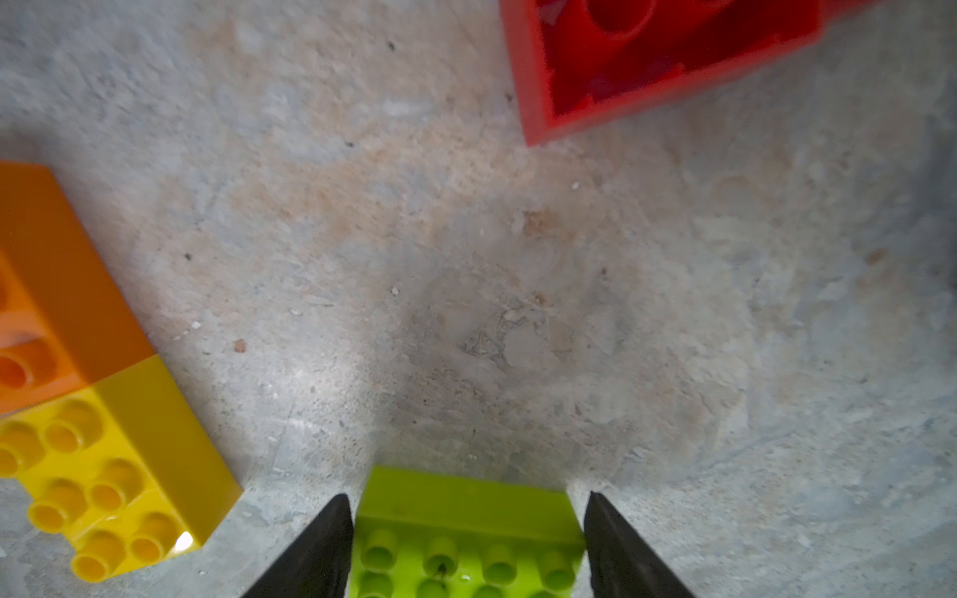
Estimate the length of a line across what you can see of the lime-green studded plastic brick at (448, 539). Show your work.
True size ≈ 6.1 cm
Edges: (354, 531), (583, 552)
Size in the image = √((583 − 354)² + (552 − 531)²) = 230 px
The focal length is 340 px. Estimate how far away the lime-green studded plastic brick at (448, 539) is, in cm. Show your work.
Distance = focal length × true size / size in the image = 340 × 6.1 / 230 = 9.0 cm
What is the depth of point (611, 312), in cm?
9.4
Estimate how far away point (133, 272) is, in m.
0.09
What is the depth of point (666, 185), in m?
0.09
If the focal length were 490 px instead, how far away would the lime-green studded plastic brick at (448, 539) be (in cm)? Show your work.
Distance = focal length × true size / size in the image = 490 × 6.1 / 230 = 13.0 cm
